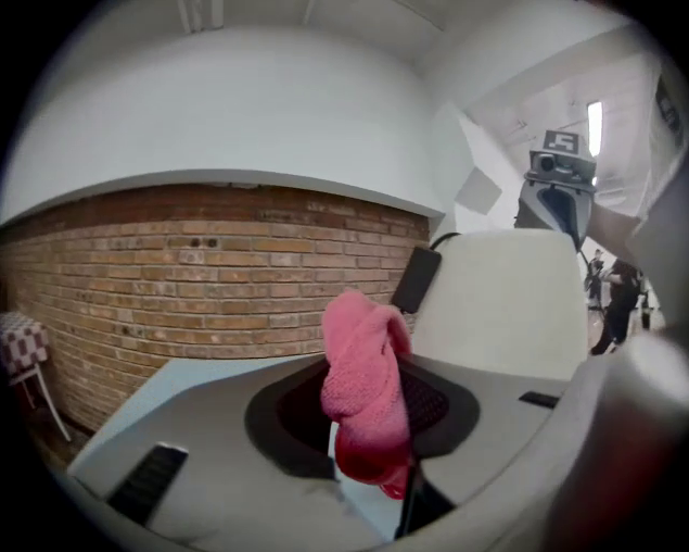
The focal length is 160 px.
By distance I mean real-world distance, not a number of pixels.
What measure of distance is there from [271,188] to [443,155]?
923 millimetres

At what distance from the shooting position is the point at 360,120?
56.6 cm

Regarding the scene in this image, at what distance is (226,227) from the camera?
523 millimetres

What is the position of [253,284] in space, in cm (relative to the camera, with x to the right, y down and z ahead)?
(-33.7, 3.1, 56.4)

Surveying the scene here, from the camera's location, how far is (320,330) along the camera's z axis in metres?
0.655

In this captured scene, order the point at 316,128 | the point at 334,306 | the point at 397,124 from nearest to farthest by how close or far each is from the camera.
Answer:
1. the point at 334,306
2. the point at 316,128
3. the point at 397,124

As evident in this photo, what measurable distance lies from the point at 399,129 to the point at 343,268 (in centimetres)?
78.6

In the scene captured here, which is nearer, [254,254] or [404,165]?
[254,254]

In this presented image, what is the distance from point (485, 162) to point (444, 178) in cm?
28.1

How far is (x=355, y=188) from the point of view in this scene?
577 mm

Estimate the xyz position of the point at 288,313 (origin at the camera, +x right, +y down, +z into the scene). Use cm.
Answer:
(-21.8, 14.5, 60.9)

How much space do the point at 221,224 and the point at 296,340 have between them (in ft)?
1.738

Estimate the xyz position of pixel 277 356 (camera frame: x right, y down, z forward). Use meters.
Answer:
(-0.268, 0.320, 0.590)

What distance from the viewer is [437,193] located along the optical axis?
73.6 cm

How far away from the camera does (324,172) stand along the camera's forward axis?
0.518 meters

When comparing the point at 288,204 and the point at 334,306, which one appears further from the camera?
the point at 288,204

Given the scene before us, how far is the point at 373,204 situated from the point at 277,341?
73.9 cm

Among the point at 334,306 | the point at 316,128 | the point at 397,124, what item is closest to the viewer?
the point at 334,306

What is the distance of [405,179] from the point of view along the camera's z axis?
2.133 feet

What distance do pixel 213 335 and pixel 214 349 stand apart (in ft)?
0.185

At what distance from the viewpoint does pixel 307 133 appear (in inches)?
19.21

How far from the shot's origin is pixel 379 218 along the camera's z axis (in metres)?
0.755

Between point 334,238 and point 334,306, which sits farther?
point 334,238
